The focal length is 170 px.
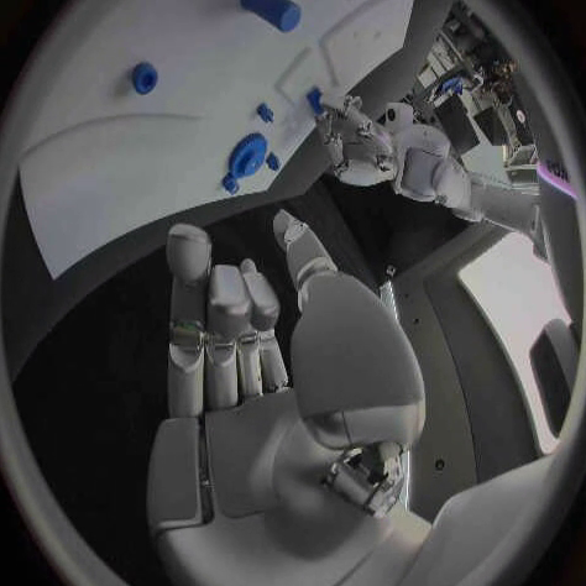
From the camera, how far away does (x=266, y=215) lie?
3.578ft

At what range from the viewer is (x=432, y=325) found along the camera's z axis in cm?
172.5

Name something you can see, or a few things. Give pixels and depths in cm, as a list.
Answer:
- disc (250, 153): 18.2 cm

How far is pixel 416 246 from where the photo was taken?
2.24m

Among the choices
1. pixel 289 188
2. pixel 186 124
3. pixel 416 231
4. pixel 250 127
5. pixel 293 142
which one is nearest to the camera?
pixel 186 124

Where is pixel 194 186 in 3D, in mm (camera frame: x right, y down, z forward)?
(-120, -105, 166)

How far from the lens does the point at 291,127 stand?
0.21 m

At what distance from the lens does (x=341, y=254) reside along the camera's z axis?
188.8cm

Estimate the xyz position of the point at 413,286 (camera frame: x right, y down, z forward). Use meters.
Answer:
(1.899, -0.087, 2.220)

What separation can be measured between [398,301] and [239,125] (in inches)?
110.28

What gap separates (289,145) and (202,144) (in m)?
0.19

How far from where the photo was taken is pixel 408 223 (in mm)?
2148

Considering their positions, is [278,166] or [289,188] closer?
[278,166]

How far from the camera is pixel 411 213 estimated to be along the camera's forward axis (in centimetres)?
206.1

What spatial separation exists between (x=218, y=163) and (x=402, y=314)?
2.67 meters

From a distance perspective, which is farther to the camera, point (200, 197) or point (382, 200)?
point (382, 200)

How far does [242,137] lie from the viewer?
0.16 meters

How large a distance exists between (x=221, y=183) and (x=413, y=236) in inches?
114.27
